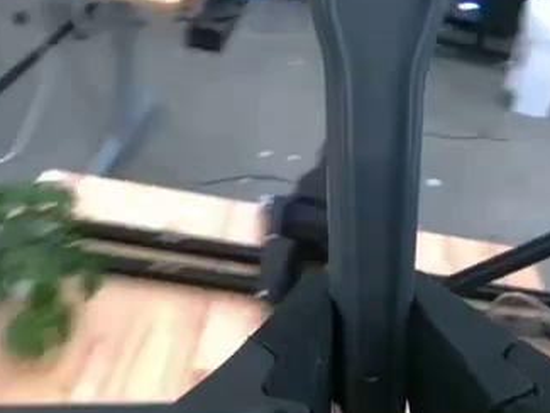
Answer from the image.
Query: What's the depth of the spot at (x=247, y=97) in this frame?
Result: 300.5 cm
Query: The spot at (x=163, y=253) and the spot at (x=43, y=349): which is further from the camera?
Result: the spot at (x=163, y=253)
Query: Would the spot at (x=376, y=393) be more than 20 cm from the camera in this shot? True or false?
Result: false
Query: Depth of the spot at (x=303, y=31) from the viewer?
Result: 392.3 cm
